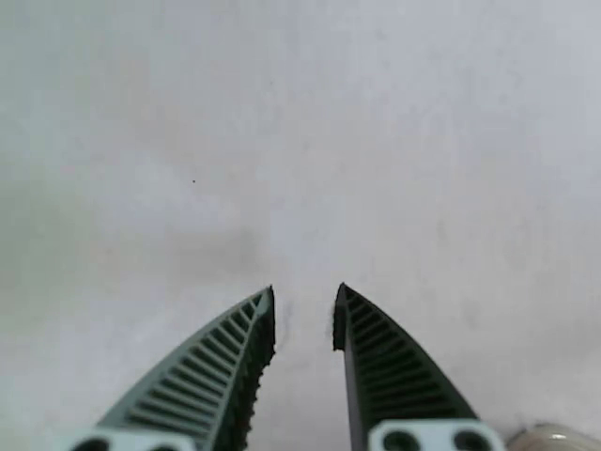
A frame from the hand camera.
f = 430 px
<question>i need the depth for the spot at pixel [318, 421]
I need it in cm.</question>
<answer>19.9 centimeters.</answer>
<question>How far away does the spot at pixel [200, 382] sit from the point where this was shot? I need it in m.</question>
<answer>0.090 meters.</answer>
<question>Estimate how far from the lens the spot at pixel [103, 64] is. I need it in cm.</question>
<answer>14.1 centimeters.</answer>
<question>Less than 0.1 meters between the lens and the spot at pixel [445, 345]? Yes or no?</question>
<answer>No.</answer>
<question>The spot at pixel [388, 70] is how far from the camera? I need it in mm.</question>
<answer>146 millimeters.</answer>
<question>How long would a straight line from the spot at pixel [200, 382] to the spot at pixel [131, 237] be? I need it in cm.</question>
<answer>8.9 centimeters.</answer>
